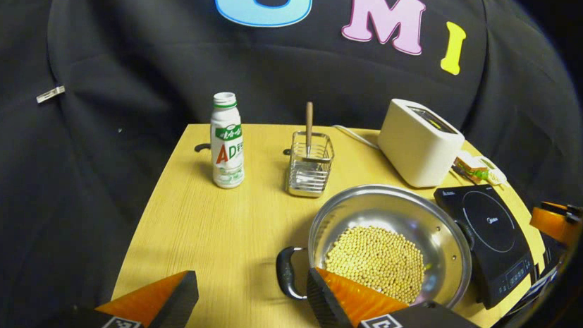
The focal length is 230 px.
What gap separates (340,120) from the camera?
79.4 centimetres

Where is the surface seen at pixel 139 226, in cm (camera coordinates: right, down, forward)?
(-24.7, 11.8, 29.8)

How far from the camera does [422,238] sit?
1.140ft

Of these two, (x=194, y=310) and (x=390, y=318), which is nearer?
(x=390, y=318)

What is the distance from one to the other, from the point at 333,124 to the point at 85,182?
2.951 ft

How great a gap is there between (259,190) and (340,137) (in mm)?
360

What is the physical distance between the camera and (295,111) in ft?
2.42

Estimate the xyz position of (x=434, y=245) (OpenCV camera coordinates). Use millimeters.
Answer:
(272, 162, 329)

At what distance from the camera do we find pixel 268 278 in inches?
10.81

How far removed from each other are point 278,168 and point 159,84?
451 millimetres

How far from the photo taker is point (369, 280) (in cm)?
28.2

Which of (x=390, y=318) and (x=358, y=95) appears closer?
(x=390, y=318)

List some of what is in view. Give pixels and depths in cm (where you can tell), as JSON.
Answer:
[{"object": "black induction cooktop", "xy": [487, 231]}, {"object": "white drink bottle", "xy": [228, 149], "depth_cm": 36.7}, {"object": "steel pot", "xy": [393, 207], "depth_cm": 38.9}, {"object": "white toaster", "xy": [420, 142], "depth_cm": 45.6}, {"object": "wire caddy", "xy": [309, 164]}]

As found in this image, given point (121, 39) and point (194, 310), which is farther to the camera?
point (121, 39)

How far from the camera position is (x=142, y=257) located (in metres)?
0.25

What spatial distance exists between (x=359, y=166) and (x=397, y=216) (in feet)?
0.65

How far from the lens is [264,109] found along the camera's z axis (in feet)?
2.29

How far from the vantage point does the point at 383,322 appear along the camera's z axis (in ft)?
0.22
